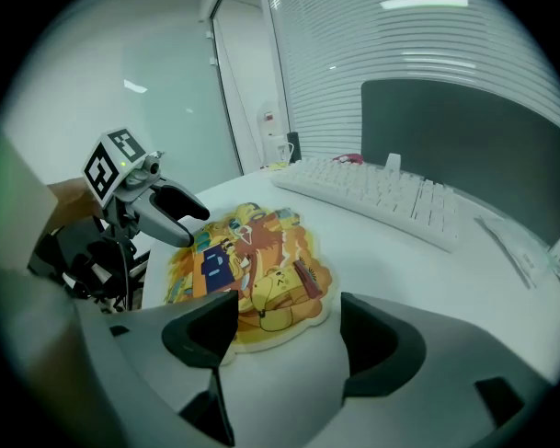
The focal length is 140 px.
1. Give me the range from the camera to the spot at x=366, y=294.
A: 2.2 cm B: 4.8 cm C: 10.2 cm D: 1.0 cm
C
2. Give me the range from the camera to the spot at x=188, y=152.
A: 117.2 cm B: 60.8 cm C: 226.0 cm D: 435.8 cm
A
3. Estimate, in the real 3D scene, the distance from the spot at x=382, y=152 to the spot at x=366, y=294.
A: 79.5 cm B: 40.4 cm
B
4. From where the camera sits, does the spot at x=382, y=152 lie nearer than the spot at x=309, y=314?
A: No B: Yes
A
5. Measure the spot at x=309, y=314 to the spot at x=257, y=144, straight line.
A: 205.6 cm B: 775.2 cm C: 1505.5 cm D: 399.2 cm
A
